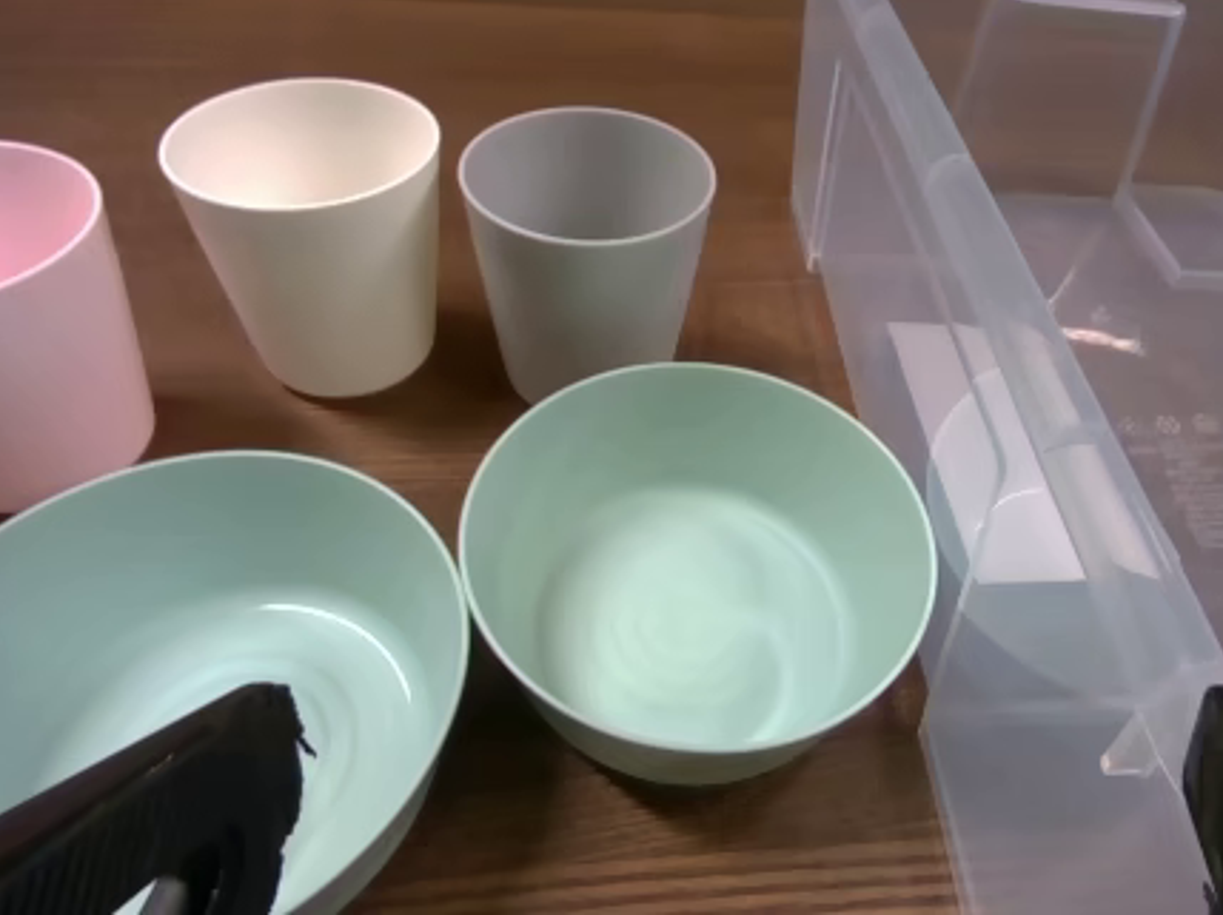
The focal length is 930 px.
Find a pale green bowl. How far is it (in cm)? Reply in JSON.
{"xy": [699, 557], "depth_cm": 28.1}
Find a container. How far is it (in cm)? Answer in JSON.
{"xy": [1150, 98], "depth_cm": 42.9}
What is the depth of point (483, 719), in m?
0.239
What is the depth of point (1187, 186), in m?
0.470
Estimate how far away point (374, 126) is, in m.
0.302
